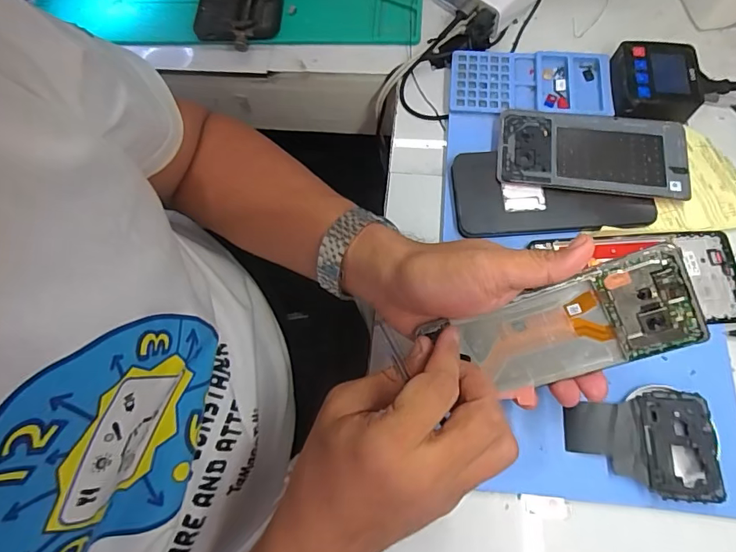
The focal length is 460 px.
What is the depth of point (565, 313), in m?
0.286
